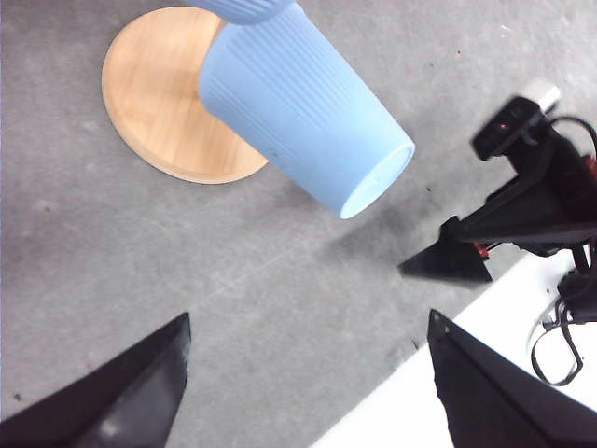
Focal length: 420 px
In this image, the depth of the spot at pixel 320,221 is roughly 39.4 cm.
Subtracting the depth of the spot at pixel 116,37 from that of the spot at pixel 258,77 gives -12.5 cm.
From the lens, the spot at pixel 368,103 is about 23.1 cm away.
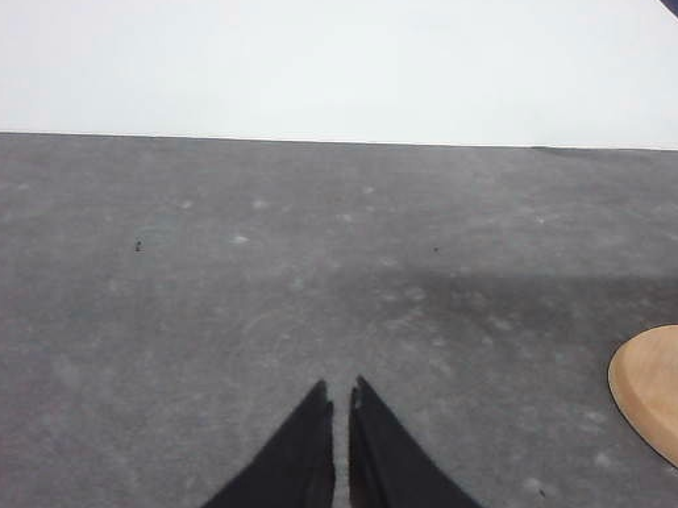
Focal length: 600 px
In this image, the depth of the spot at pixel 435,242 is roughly 50.9 cm.
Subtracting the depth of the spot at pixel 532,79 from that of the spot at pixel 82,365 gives -39.4 cm.
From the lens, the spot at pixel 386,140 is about 74.4 cm away.
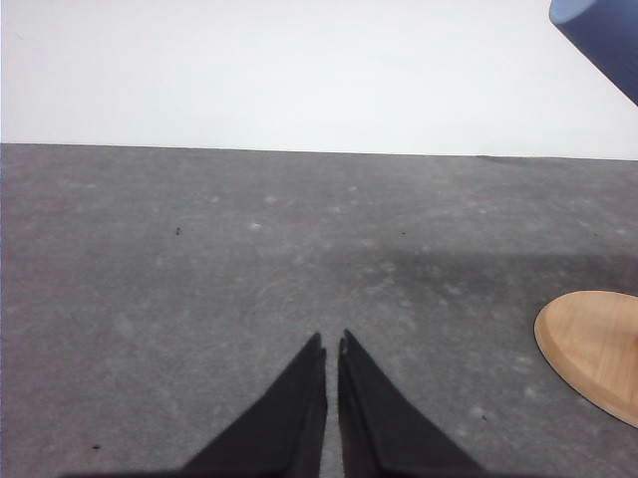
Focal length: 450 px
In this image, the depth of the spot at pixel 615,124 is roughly 77.9 cm.
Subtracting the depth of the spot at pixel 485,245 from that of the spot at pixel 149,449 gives -24.2 cm.
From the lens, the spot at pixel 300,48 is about 65.7 cm away.
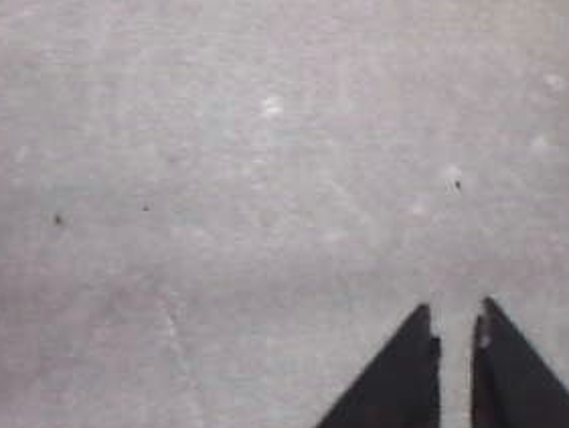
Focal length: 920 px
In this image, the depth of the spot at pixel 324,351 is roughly 33.9 cm.
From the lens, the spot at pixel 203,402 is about 32.9 cm away.
